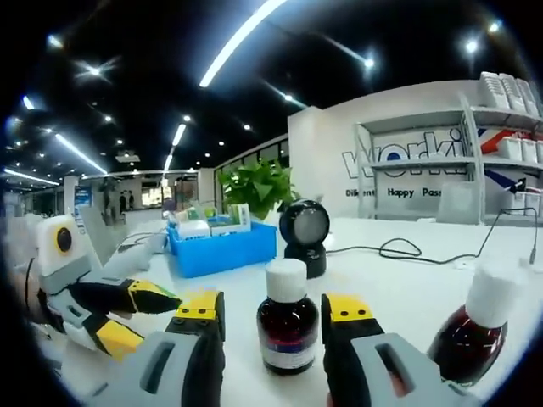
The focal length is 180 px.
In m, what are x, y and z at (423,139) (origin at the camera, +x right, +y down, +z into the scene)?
(1.935, -0.927, 1.681)

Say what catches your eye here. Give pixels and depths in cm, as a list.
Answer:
- medicine bottle (288, 326): 10.1 cm
- white bench (407, 280): 22.9 cm

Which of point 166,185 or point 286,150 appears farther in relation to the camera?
point 166,185

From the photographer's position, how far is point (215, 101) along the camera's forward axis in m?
2.792

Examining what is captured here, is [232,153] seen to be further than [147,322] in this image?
Yes

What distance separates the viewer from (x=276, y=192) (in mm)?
682

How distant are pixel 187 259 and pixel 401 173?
8.494 ft

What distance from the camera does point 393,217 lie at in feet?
6.849

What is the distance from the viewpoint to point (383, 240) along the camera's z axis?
47.8 centimetres

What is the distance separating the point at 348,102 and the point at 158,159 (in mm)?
6214

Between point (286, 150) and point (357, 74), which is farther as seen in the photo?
point (286, 150)

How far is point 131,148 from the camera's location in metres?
4.028

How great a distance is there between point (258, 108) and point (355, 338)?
148.31 inches

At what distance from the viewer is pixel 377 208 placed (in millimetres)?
2330

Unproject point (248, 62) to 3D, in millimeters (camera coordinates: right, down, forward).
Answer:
(-428, -2053, 1869)

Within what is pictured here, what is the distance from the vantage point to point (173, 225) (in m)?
0.453

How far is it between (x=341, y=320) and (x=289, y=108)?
3727 millimetres

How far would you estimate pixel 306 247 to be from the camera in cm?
30.8
